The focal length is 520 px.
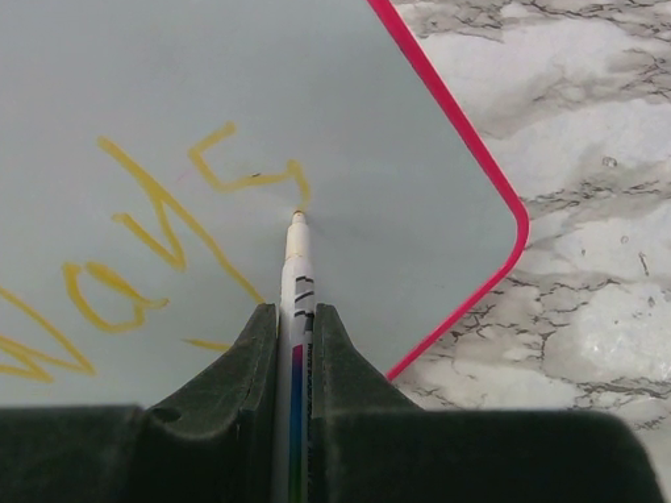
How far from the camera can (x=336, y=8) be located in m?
0.14

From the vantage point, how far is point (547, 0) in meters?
0.28

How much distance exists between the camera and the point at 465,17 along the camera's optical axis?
29.6 cm

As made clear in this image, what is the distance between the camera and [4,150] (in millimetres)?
137

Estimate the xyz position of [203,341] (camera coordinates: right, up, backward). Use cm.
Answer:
(-5.1, -3.4, -19.6)

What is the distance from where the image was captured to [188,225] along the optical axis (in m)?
0.17

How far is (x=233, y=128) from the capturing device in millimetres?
157

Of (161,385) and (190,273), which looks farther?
(161,385)

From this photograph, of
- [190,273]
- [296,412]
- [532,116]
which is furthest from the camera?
[532,116]

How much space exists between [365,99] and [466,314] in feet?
0.46

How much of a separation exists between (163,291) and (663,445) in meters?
0.22

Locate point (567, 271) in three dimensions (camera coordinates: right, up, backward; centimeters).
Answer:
(11.3, -1.0, -25.3)

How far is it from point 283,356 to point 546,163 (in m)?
0.21

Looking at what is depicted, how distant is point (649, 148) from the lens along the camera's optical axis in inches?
9.95

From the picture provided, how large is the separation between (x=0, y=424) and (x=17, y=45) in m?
0.12

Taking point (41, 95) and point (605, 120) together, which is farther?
point (605, 120)

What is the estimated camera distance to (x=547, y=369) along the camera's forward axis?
24.7cm
